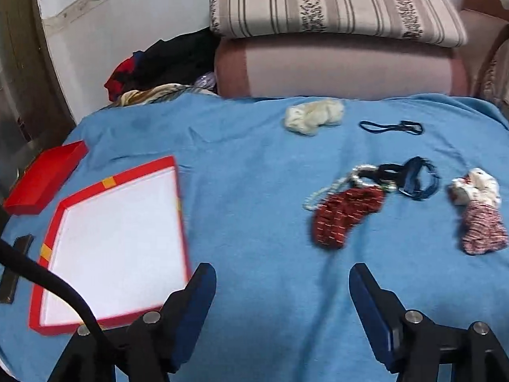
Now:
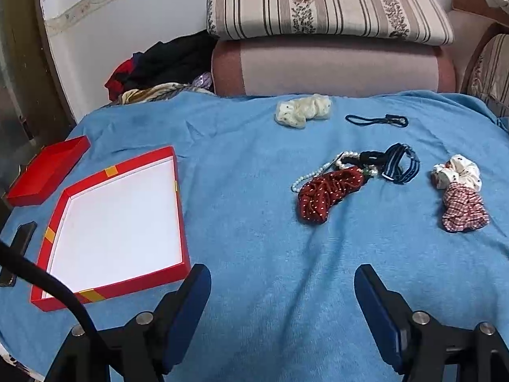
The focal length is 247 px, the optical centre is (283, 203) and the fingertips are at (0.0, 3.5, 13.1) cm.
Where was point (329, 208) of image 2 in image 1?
[347, 232]
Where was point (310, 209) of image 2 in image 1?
[327, 234]
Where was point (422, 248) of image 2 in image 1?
[442, 273]
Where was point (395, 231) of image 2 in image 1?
[415, 254]
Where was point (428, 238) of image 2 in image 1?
[448, 261]
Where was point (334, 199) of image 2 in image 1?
[353, 223]
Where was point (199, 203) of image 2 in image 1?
[204, 220]
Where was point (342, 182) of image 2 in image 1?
[361, 203]
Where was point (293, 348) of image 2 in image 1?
out of view
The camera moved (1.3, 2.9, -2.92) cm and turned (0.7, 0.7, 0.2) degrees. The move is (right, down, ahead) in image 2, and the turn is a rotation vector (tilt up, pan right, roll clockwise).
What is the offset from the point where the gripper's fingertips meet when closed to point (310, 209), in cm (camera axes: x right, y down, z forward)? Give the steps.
In image 1: (327, 234)
Lens distortion: small
Without the rotation = (327, 234) rotated by (-0.7, -0.7, -0.2) degrees = (324, 237)
Disparity in y = 237 - 209 = 28 px
Pixels from centre = 237 - 203 = 34 px
Depth = (focal length * move down - pixels from centre * move ahead) / disparity = (247 * 2.9 - 34 * (-2.92)) / 28 = (716.3 - (-99.28)) / 28 = 815.58 / 28 = 29.1 cm
Right of the camera = (x - centre x) * depth / focal length = (310 - 283) * 29.1 / 247 = 3.2 cm
Down from the camera = (y - centre y) * depth / focal length = (209 - 203) * 29.1 / 247 = 0.7 cm
Offset = (right, down, depth) - fingertips = (3.2, 0.7, 29.1) - (0.0, 3.5, 13.1) = (3.2, -2.8, 16.0) cm
Between the fingers? no
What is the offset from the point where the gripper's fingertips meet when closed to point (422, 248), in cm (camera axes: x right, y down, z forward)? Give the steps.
In image 1: (442, 273)
Lens distortion: too large to triangulate
Estimated depth ~ 27.2 cm
Right of the camera ~ 17.5 cm
Down from the camera ~ 5.8 cm
Offset = (right, down, depth) - fingertips = (17.5, 5.8, 27.2) - (0.0, 3.5, 13.1) = (17.5, 2.3, 14.1) cm
Between the fingers? no
